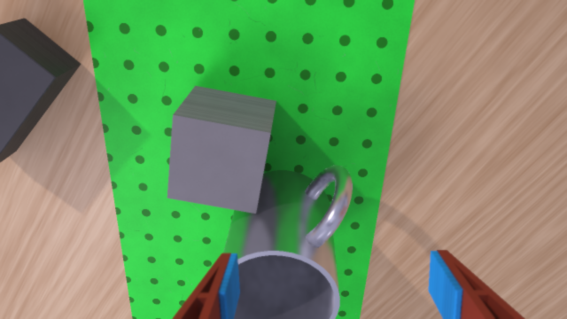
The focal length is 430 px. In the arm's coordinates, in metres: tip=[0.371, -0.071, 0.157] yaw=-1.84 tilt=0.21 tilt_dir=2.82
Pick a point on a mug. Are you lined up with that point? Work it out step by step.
Mug: pixel (293, 237)
Where the gripper would land: (319, 122)
Offset right in the image ≈ -0.017 m
Offset up in the image ≈ -0.039 m
Image right, in the arm's axes = (cos(yaw), sin(yaw)) = (cos(-1.84), sin(-1.84)) = (-0.266, -0.964)
Image up, in the arm's axes = (-sin(yaw), cos(yaw)) = (0.964, -0.266)
Move = offset right × image right + offset up × image up = -0.017 × (-0.266, -0.964) + (-0.039) × (0.964, -0.266) = (-0.033, 0.027) m
New position = tip + move = (0.371, -0.071) + (-0.033, 0.027) = (0.338, -0.044) m
Length of the move = √((-0.033)² + 0.027²) = 0.043 m
Lined up (within 0.02 m)? 0.043 ≥ 0.02, so no
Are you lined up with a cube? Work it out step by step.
Cube: pixel (220, 149)
Where the gripper would land: (319, 122)
Offset right in the image ≈ -0.058 m
Offset up in the image ≈ 0.006 m (as if seen from straight overhead; perspective puts the point's pixel below the landing spot)
Image right, in the arm's axes = (cos(yaw), sin(yaw)) = (cos(-1.84), sin(-1.84)) = (-0.266, -0.964)
Image up, in the arm's axes = (-sin(yaw), cos(yaw)) = (0.964, -0.266)
Move = offset right × image right + offset up × image up = -0.058 × (-0.266, -0.964) + 0.006 × (0.964, -0.266) = (0.021, 0.054) m
New position = tip + move = (0.371, -0.071) + (0.021, 0.054) = (0.392, -0.017) m
Length of the move = √(0.021² + 0.054²) = 0.058 m
Lined up (within 0.02 m)? 0.058 ≥ 0.02, so no
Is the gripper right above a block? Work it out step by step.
Block: pixel (27, 80)
Where the gripper would land: (319, 122)
Offset right in the image ≈ -0.172 m
Offset up in the image ≈ 0.044 m
Image right, in the arm's axes = (cos(yaw), sin(yaw)) = (cos(-1.84), sin(-1.84)) = (-0.266, -0.964)
Image up, in the arm's axes = (-sin(yaw), cos(yaw)) = (0.964, -0.266)
Move = offset right × image right + offset up × image up = -0.172 × (-0.266, -0.964) + 0.044 × (0.964, -0.266) = (0.088, 0.154) m
New position = tip + move = (0.371, -0.071) + (0.088, 0.154) = (0.459, 0.083) m
Length of the move = √(0.088² + 0.154²) = 0.177 m
Lined up (within 0.02 m)? 0.177 ≥ 0.02, so no
